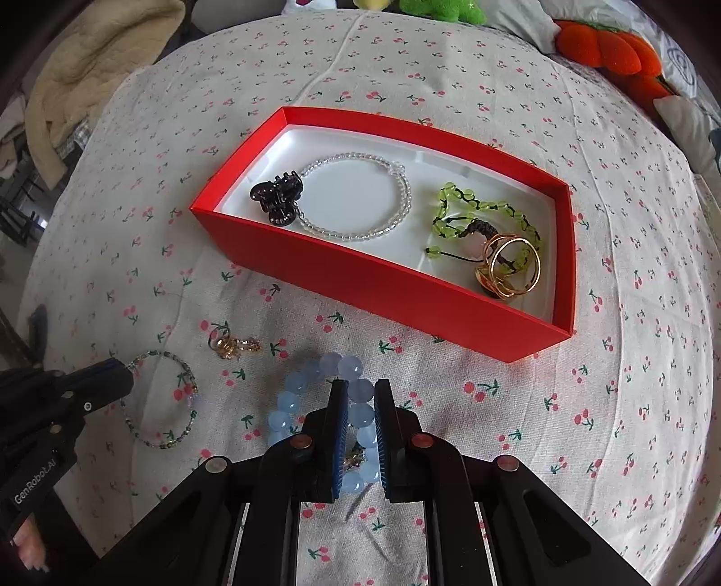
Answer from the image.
**Question:** Could you check if the point at (447,85) is closer to the camera than 4 inches? Answer yes or no.
**Answer:** no

**Question:** Next, the distance between the point at (245,468) and the point at (327,91). (in inches)
**Answer:** 10.9 inches

**Question:** I'd like to know how much farther the point at (327,91) is than the point at (336,408) from where the camera is. (in inches)
**Answer:** 3.9 inches

